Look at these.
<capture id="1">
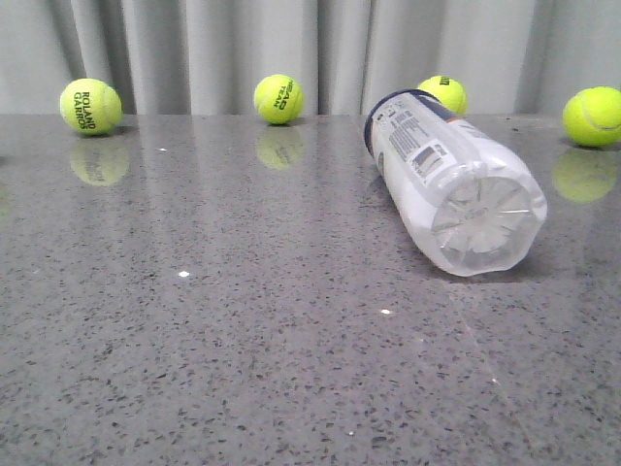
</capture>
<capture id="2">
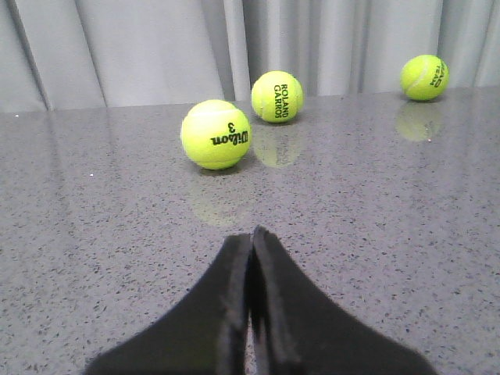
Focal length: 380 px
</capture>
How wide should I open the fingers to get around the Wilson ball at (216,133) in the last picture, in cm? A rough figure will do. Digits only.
7

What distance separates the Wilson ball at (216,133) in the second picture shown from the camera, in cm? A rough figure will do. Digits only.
35

